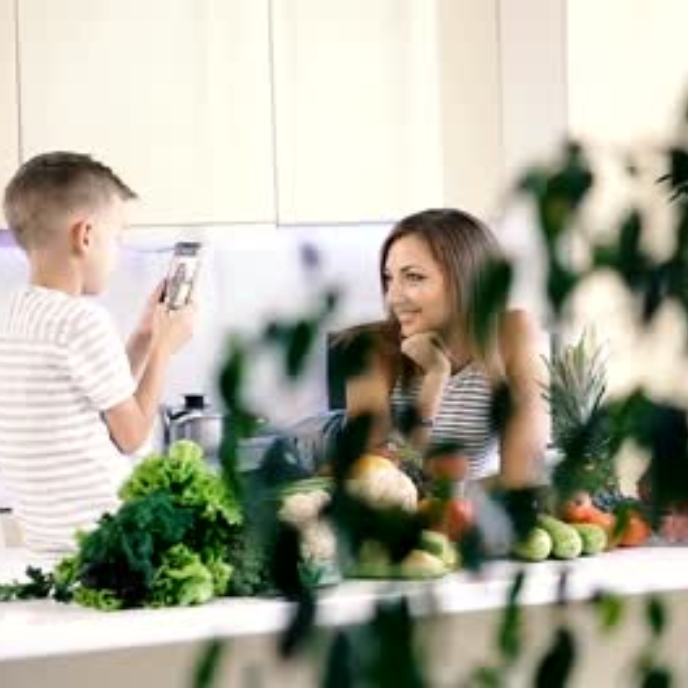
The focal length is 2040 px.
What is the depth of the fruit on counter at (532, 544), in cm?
260.6
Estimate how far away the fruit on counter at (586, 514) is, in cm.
279.5
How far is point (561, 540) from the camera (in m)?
2.719
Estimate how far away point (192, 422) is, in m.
5.031
